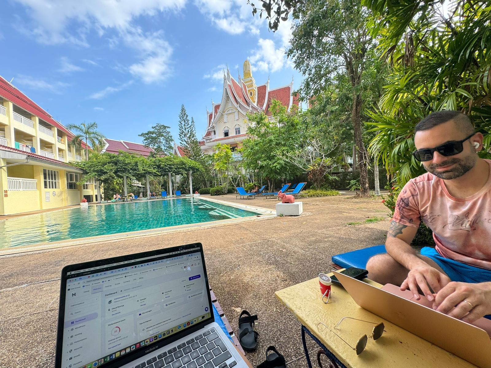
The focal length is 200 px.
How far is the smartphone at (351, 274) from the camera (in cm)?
100.6
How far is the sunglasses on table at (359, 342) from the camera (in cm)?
67.3
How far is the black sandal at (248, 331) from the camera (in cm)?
135.6
